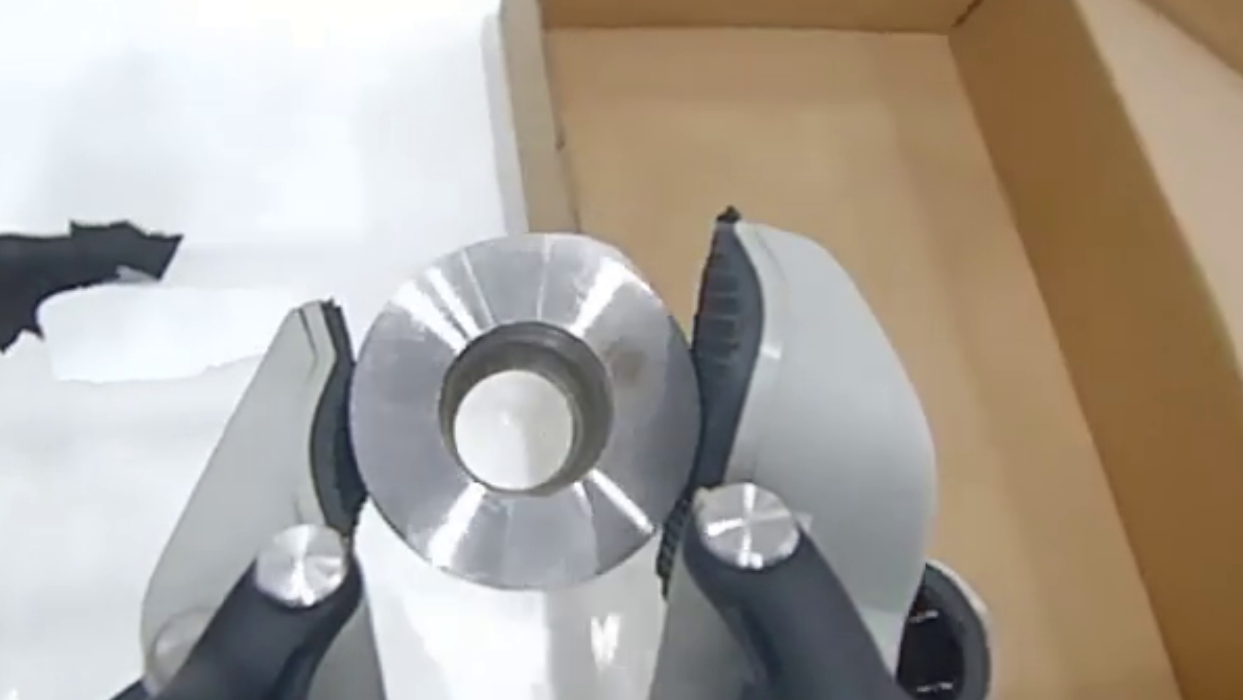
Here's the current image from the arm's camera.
Query: I'm curious how wide the small shiny silver cylinder located at (558, 306) is.
[A] 6.9 cm [B] 3.8 cm [C] 2.1 cm
Result: B
